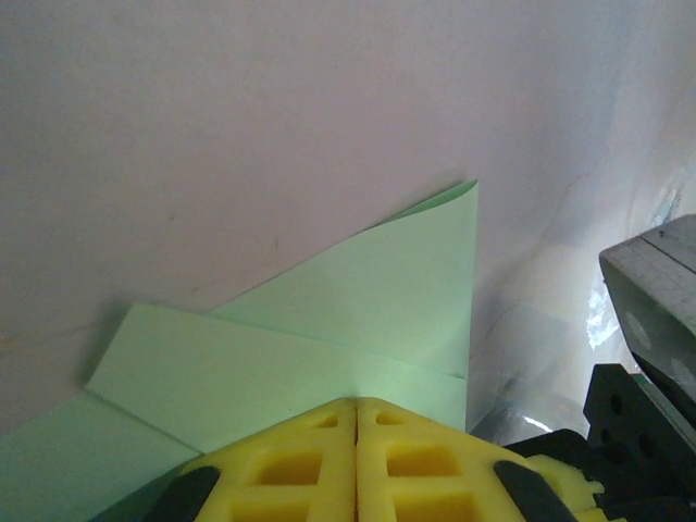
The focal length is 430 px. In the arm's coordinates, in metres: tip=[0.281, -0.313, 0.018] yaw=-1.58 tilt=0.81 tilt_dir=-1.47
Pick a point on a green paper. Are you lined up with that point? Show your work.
Green paper: pixel (83, 456)
Going straight down, the gripper lands at: (349, 415)
Error right in the image ≈ -0.048 m
Error up in the image ≈ 0.024 m (measured in the arm's xy plane; from this camera angle, the point appears below the landing spot)
Image right, in the arm's axes = (cos(yaw), sin(yaw)) = (cos(-1.58), sin(-1.58)) = (-0.009, -1.000)
Image up, in the arm's axes = (-sin(yaw), cos(yaw)) = (1.000, -0.009)
Move = error right × image right + error up × image up = -0.048 × (-0.009, -1.000) + 0.024 × (1.000, -0.009) = (0.024, 0.048) m
Target = tip + move = (0.281, -0.313) + (0.024, 0.048) = (0.305, -0.265) m
Length of the move = √(0.024² + 0.048²) = 0.054 m
Lined up (within 0.02 m)? 0.054 ≥ 0.02, so no
